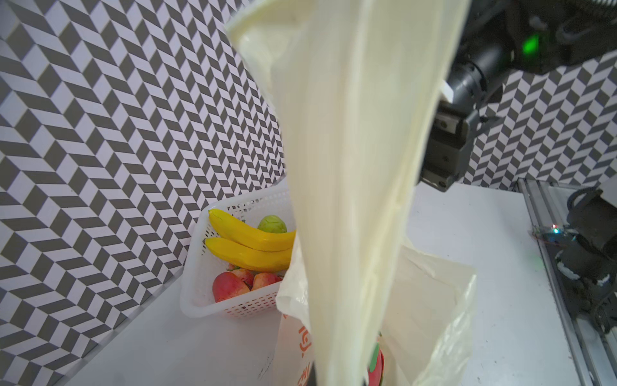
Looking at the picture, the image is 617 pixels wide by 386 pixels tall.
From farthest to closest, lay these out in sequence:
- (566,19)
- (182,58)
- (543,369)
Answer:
(182,58)
(543,369)
(566,19)

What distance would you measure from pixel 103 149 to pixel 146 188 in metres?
0.085

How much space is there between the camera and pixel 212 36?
0.475 metres

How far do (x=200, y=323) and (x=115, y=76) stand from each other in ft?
1.367

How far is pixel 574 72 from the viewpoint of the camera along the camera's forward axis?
0.477 meters

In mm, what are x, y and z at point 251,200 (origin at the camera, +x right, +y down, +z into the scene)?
(-186, -22, 503)

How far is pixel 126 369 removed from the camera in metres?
0.355

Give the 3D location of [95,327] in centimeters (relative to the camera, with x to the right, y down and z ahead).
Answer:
(-43.0, 19.7, 39.1)

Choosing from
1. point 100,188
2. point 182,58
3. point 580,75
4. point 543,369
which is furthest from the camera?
point 580,75

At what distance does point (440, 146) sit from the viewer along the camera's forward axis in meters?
0.175

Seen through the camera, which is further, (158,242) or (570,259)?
(158,242)

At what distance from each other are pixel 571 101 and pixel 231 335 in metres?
0.869

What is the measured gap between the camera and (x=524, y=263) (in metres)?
0.433

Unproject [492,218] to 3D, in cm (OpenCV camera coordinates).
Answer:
(39.3, 1.4, 53.0)

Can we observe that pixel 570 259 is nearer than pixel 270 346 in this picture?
No

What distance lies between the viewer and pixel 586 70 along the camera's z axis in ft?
1.535

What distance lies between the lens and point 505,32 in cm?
16.5

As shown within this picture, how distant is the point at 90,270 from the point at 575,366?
776 mm

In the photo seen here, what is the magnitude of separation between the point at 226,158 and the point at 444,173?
0.543 metres

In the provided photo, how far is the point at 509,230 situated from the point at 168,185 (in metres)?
0.760

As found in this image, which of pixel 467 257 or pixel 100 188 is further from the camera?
pixel 467 257

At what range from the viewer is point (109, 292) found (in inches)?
15.76

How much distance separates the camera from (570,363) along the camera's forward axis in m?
0.309
